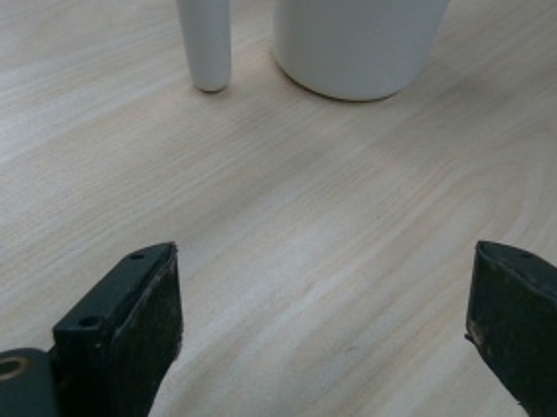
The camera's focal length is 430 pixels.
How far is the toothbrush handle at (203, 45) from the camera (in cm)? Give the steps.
Actual size ≈ 1.7 cm
Opposite edges: (187, 47), (230, 44)
Size in pixels = √((230 − 187)² + (47 − 44)²) = 43 px
Depth = focal length × actual size / size in pixels = 430 × 1.7 / 43 = 17.0 cm
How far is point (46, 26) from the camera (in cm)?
20.1
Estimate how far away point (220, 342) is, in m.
0.127
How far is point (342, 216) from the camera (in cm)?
15.6
